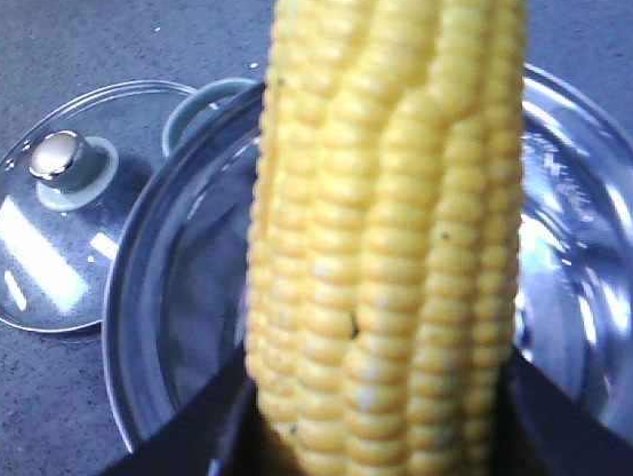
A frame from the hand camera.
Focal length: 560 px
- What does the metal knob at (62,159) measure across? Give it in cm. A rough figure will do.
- About 5 cm.
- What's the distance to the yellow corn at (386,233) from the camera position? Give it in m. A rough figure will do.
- The yellow corn at (386,233) sits about 0.08 m away.
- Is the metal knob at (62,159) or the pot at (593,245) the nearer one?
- That would be the pot.
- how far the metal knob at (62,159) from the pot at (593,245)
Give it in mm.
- Approximately 381 mm.
